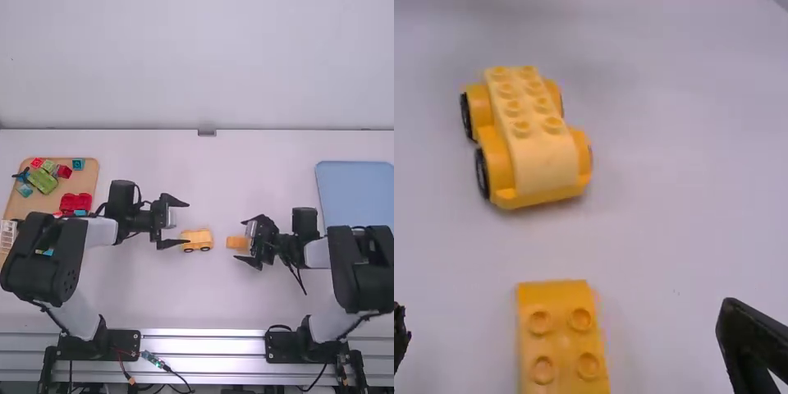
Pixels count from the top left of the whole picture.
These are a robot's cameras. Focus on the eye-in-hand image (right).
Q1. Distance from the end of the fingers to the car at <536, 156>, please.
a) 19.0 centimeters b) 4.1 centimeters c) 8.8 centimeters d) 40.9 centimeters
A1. c)

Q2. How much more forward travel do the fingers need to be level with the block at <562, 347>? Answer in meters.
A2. 0.015 meters

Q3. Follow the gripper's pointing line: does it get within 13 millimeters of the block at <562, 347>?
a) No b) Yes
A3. a)

